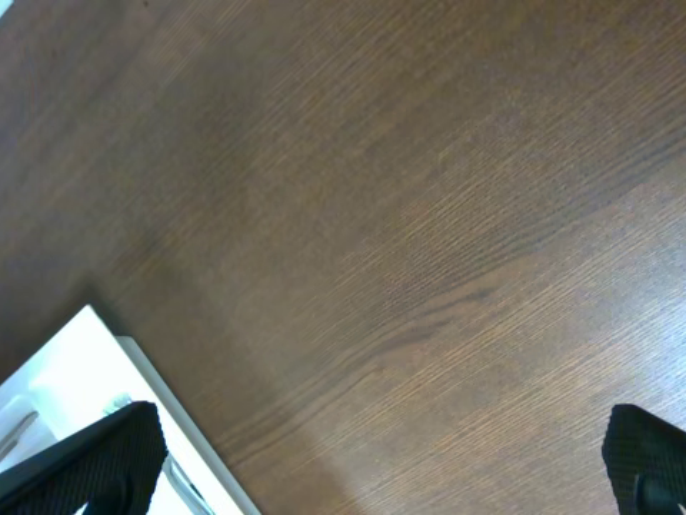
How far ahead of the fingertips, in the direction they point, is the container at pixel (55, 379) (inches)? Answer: 8.4
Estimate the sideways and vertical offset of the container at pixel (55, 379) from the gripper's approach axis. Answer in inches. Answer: left 10.0; down 6.5
